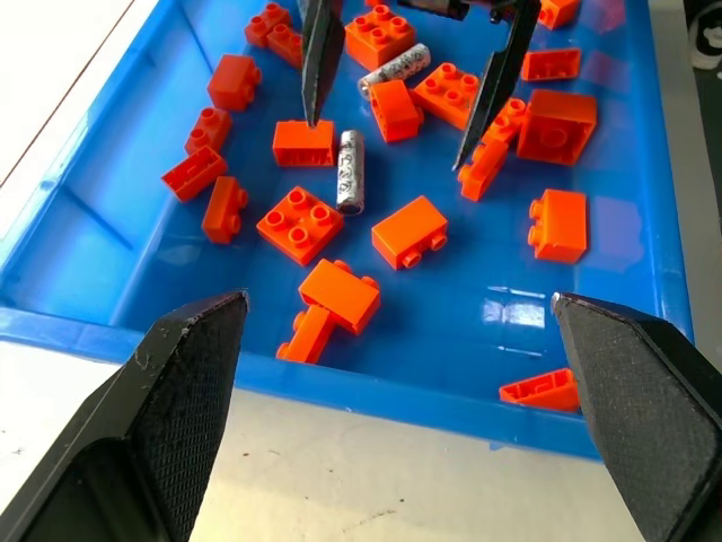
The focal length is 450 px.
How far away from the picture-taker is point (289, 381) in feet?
0.441

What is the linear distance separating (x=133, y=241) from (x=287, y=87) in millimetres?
126

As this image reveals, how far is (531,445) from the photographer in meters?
0.125

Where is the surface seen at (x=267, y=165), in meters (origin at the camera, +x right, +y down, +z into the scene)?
(-0.049, -0.058, 0.236)

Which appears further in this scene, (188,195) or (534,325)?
(188,195)

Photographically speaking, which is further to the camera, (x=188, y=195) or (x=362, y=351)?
(x=188, y=195)

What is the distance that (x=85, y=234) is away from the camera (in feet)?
0.588

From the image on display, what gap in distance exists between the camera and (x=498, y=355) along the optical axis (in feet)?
0.612

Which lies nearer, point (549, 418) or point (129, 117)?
point (549, 418)

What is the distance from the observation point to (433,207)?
203 millimetres

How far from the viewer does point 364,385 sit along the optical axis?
0.435 feet

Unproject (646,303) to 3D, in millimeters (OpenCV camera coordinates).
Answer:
(91, 9, 141)

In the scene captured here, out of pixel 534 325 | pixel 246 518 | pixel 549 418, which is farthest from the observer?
pixel 534 325

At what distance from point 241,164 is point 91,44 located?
15.6 centimetres

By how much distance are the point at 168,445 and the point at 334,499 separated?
0.122m

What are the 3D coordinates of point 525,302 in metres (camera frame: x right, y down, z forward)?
(0.072, 0.012, 0.196)

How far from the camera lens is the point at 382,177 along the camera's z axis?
0.229 metres

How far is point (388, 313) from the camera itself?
7.72 inches

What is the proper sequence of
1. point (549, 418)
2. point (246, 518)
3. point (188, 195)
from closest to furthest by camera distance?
point (549, 418) < point (246, 518) < point (188, 195)

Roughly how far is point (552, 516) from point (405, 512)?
53 mm

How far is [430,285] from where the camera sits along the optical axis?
20.2 centimetres

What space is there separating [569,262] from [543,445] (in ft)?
0.338

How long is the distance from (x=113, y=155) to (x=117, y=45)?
149 mm
